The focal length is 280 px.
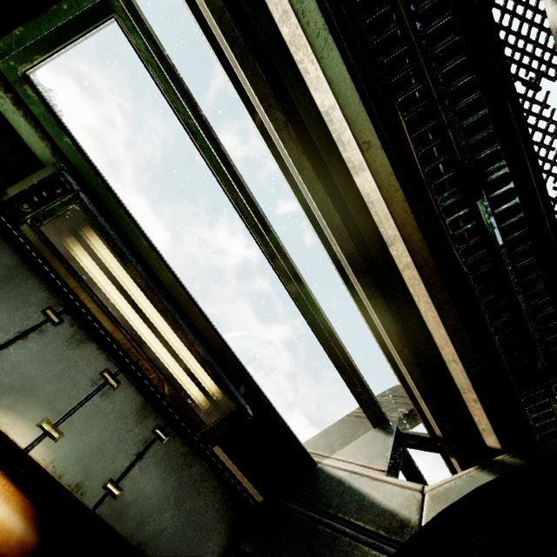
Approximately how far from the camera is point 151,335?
6.08ft

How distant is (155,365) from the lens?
187cm

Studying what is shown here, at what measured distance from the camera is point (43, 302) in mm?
1699

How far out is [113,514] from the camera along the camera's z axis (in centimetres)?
169

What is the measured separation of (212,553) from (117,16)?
351 cm

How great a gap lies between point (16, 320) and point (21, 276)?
10.4 inches

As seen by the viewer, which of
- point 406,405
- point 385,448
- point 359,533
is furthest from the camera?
point 406,405

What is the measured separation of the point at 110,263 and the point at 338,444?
2.31 m

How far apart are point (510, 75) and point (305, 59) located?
861mm

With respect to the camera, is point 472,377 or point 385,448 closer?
point 472,377

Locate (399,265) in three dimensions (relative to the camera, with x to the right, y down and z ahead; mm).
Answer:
(667, -69, 1529)

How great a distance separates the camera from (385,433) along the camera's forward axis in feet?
7.47

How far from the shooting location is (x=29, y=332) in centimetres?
162

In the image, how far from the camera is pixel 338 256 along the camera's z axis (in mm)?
1692

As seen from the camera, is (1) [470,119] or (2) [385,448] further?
(2) [385,448]

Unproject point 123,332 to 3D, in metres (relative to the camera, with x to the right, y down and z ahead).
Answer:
(-0.99, 0.34, 1.78)

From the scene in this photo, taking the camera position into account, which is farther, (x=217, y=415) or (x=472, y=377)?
(x=217, y=415)

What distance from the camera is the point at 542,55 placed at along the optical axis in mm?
1232

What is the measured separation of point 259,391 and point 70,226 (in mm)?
1694

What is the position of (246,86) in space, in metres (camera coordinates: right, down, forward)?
(-0.16, -0.98, 1.43)

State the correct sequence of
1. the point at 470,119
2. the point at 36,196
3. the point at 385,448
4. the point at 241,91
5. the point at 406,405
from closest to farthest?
the point at 470,119 < the point at 241,91 < the point at 36,196 < the point at 385,448 < the point at 406,405

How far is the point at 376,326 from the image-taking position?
184 cm

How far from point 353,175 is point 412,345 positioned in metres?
1.12
